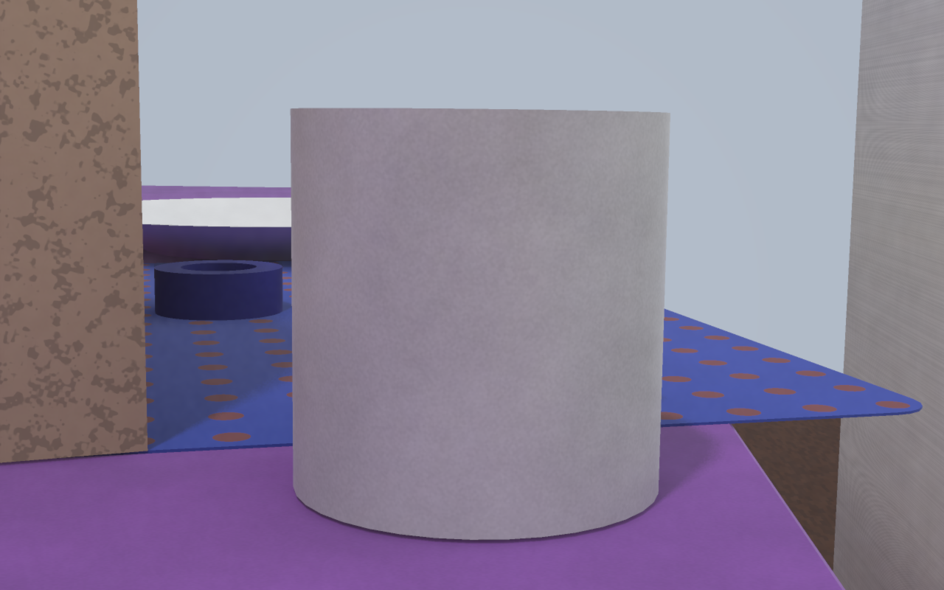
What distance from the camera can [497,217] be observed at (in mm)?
240

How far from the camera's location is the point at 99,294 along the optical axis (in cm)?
30.3

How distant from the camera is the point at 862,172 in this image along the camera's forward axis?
1530 millimetres

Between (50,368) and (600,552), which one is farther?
(50,368)

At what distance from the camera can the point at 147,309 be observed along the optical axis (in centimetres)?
54.5

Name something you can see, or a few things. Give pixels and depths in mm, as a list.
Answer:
- mug [478, 317]: 242 mm

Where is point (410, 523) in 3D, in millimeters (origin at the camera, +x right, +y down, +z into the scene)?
(-12, 45, 250)

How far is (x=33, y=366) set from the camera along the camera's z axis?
30.0 centimetres

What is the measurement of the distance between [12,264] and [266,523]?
3.61 inches

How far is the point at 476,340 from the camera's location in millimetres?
243

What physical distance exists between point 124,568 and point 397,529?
0.172 ft

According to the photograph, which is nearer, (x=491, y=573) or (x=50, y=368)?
(x=491, y=573)

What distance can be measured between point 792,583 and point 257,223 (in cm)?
71.8

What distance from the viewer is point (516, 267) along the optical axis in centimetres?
24.1

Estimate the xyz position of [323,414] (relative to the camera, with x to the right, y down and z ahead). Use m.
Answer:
(-0.030, 0.025, 0.260)

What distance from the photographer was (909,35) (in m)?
1.350

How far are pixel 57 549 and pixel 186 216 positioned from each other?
26.48 inches

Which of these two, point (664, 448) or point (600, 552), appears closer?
point (600, 552)
